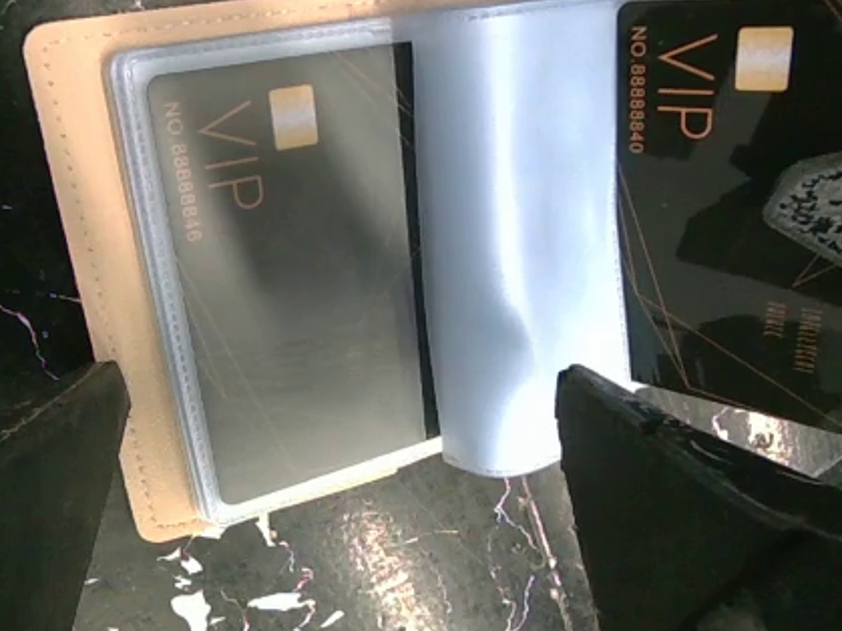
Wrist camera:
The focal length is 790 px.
The black VIP credit card at <736, 87> — left of the gripper or not? Reply YES or NO.
NO.
In gripper-forward terms, how far away is the black VIP credit card at <736, 87> from the tips, in millimetres? Tell me briefly.
Looks like 36 mm.
